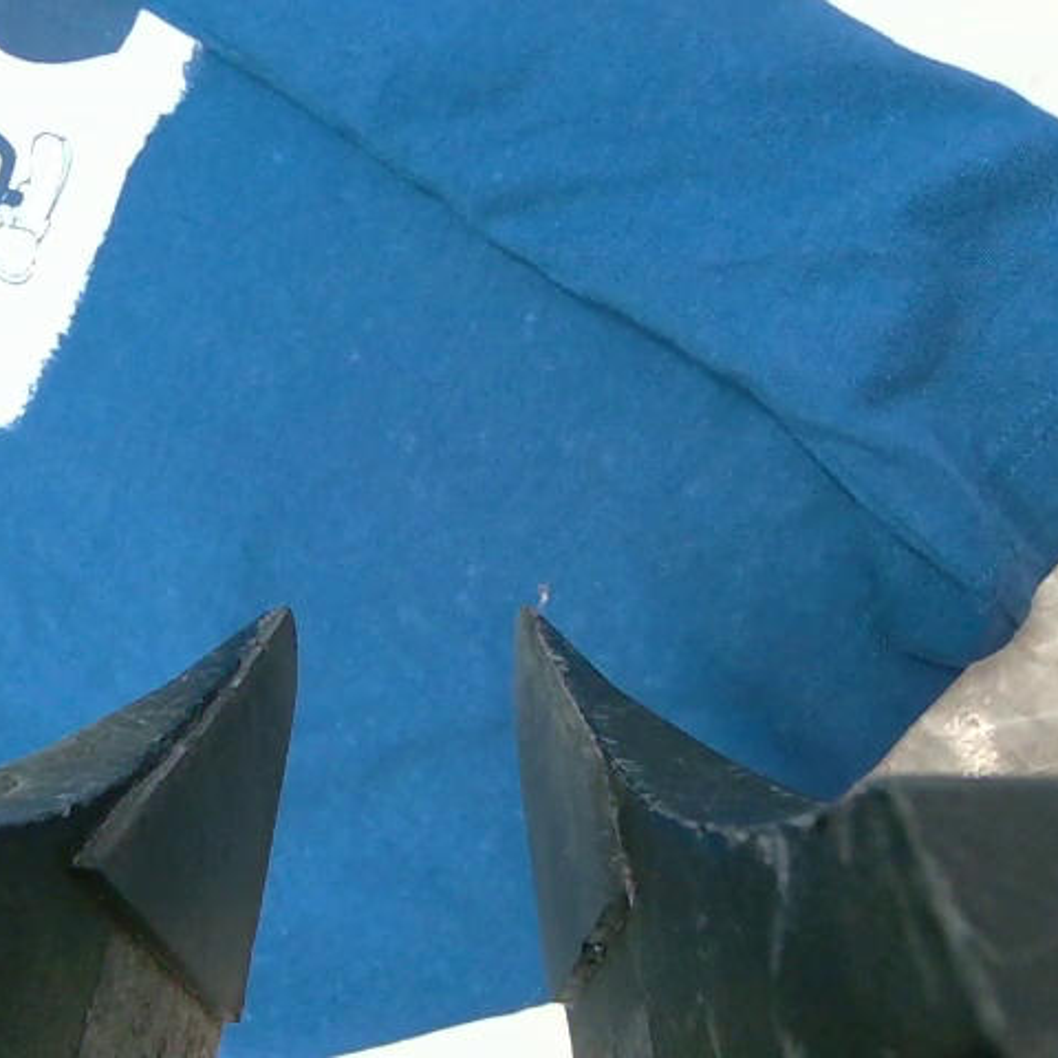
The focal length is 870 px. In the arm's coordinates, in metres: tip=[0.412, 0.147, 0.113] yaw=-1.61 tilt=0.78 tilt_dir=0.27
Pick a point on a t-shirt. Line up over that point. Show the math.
T-shirt: pixel (675, 325)
Spot straight below the gripper: (517, 544)
Offset right in the image ≈ 0.041 m
Offset up in the image ≈ 0.057 m
Image right, in the arm's axes = (cos(yaw), sin(yaw)) = (cos(-1.61), sin(-1.61)) = (-0.039, -0.999)
Image up, in the arm's axes = (-sin(yaw), cos(yaw)) = (0.999, -0.039)
Move = offset right * image right + offset up * image up = 0.041 * (-0.039, -0.999) + 0.057 * (0.999, -0.039) = (0.055, -0.043) m
Goal = tip + move = (0.412, 0.147) + (0.055, -0.043) = (0.467, 0.104) m
Distance to move = sqrt(0.055^2 + (-0.043)^2) = 0.070 m
Lined up before the move (within 0.02 m)? 0.070 >= 0.02, so no
